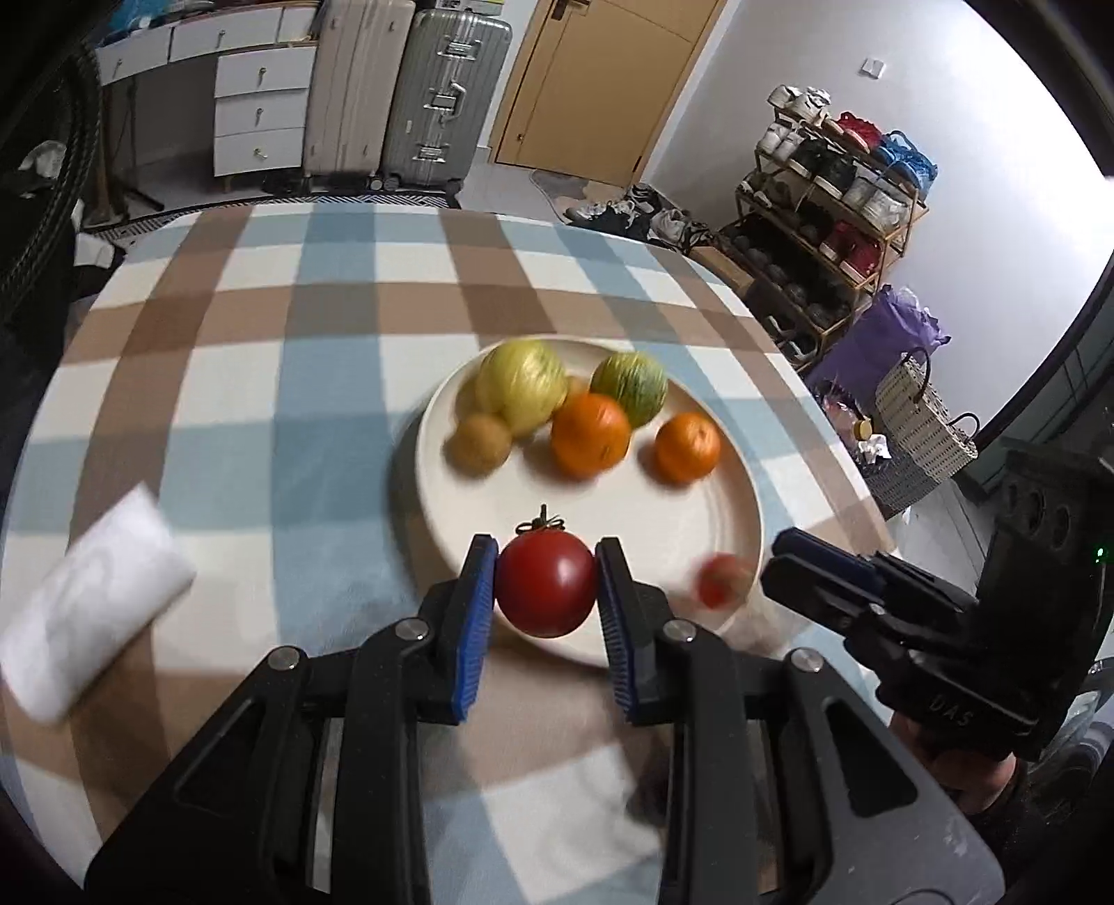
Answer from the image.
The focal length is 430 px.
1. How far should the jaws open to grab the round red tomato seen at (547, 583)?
3.0 centimeters
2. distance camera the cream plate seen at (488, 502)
20.7 centimeters
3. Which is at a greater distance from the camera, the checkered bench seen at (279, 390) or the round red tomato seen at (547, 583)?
The checkered bench
